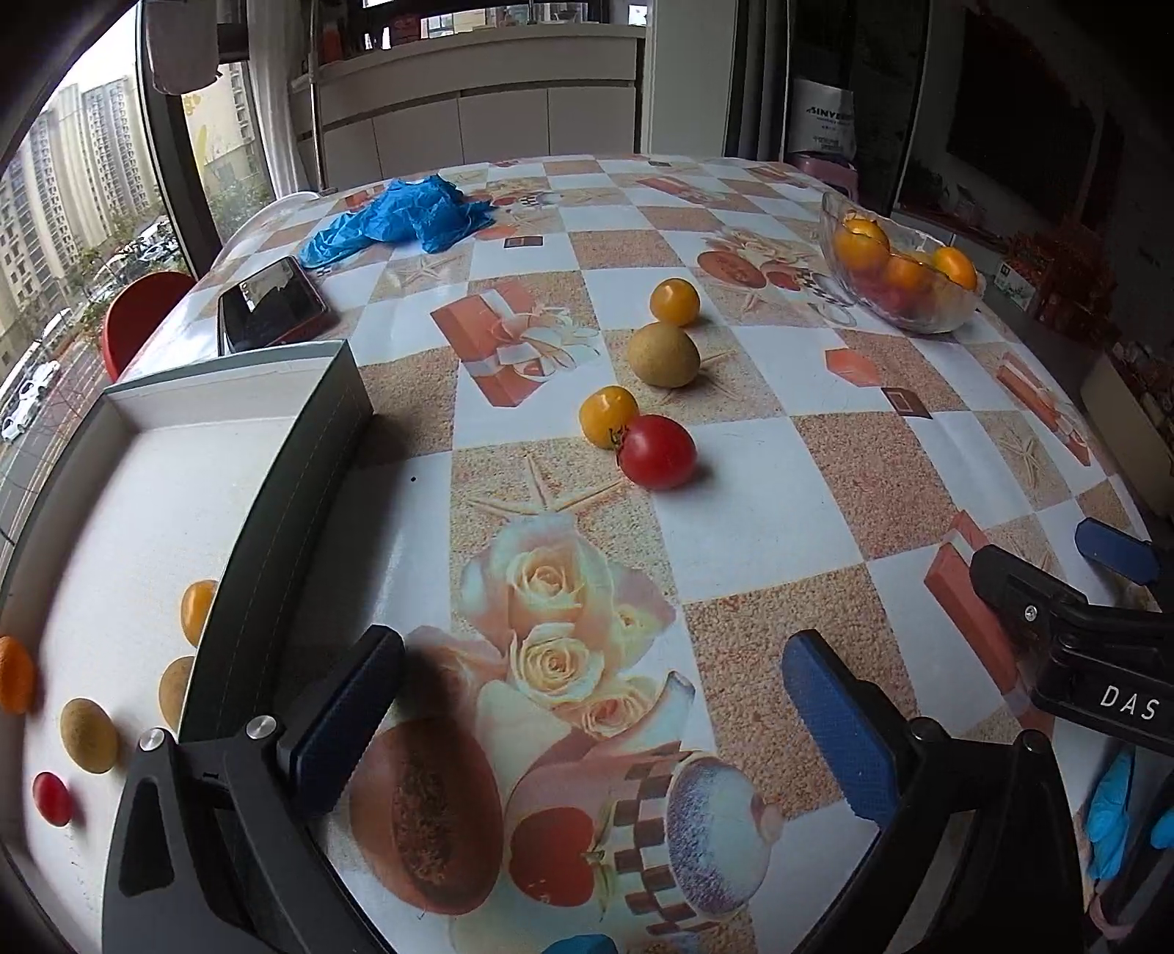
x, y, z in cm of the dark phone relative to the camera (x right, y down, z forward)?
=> (-20.3, -12.5, 21.8)
